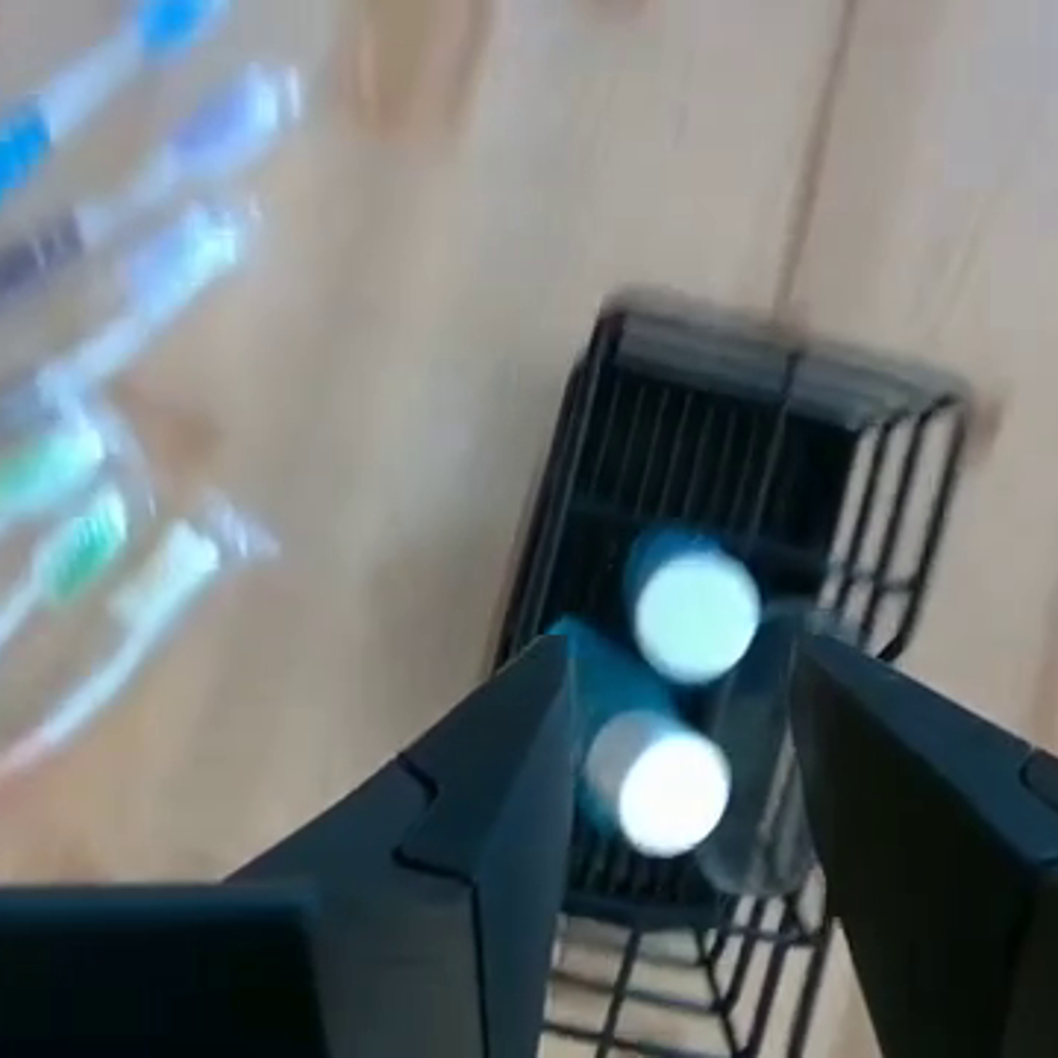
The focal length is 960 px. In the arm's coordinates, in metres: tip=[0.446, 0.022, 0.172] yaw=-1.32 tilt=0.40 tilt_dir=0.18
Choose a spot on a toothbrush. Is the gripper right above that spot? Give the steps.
Toothbrush: at (80, 548)
Where the gripper would land: (655, 633)
Error right in the image ≈ -0.155 m
Error up in the image ≈ 0.017 m
Image right, in the arm's axes = (cos(yaw), sin(yaw)) = (cos(-1.32), sin(-1.32)) = (0.248, -0.969)
Image up, in the arm's axes = (-sin(yaw), cos(yaw)) = (0.969, 0.248)
Move = error right × image right + error up × image up = -0.155 × (0.248, -0.969) + 0.017 × (0.969, 0.248) = (-0.022, 0.154) m
Target = tip + move = (0.446, 0.022) + (-0.022, 0.154) = (0.424, 0.176) m
Distance to move = √((-0.022)² + 0.154²) = 0.156 m
Lined up (within 0.02 m)? 0.156 ≥ 0.02, so no
